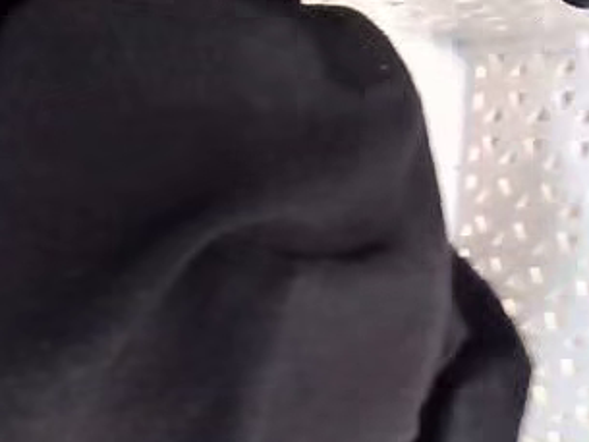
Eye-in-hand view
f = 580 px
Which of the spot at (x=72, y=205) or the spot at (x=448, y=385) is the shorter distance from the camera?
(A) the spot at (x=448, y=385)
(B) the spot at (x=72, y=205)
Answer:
B
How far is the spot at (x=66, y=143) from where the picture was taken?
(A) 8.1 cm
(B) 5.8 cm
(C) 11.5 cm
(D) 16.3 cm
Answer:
A
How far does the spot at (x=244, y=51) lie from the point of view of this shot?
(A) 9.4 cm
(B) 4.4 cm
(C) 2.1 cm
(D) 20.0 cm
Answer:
A
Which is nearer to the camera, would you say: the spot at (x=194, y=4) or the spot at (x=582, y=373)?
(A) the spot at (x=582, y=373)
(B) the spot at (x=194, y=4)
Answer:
B
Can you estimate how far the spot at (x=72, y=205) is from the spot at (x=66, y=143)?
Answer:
0.8 cm
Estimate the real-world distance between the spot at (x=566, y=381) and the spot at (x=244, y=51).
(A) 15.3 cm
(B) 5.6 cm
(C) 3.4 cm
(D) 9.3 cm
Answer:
A
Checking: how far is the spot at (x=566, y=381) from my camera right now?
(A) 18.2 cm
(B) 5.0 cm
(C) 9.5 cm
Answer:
A
